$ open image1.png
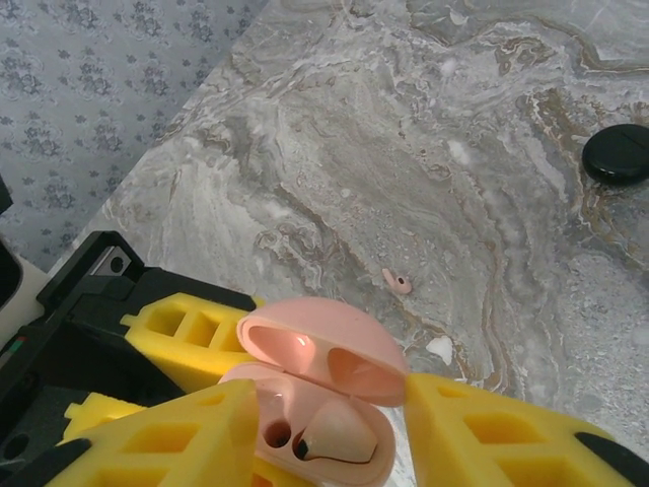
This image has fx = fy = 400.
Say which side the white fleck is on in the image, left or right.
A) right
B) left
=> A
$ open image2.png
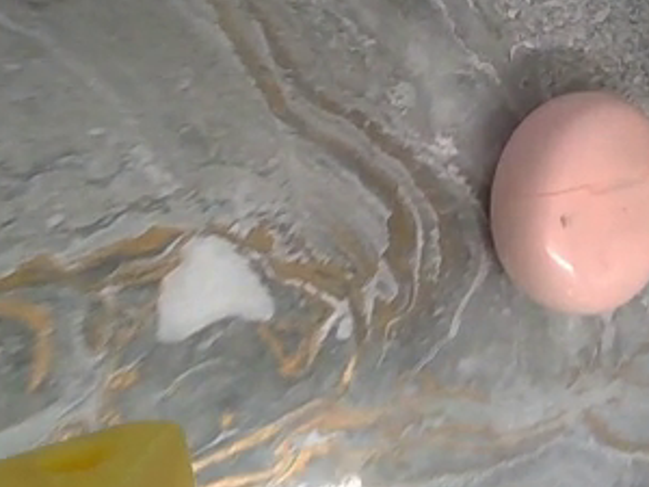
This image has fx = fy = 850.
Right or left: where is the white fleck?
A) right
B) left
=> B
